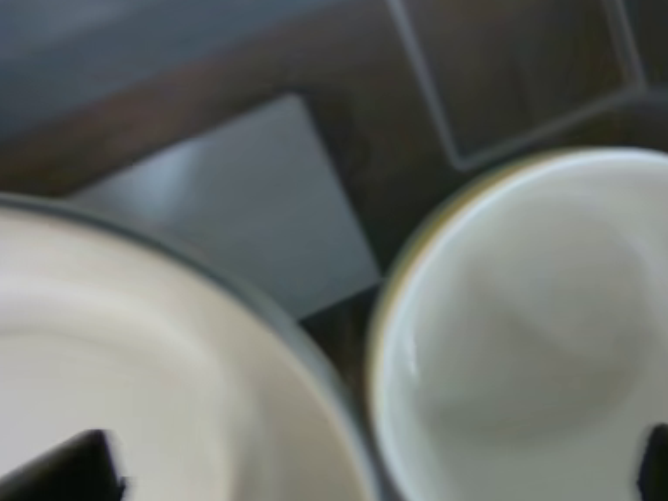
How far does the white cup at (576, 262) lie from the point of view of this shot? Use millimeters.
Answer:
185
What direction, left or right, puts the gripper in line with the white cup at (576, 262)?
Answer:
right
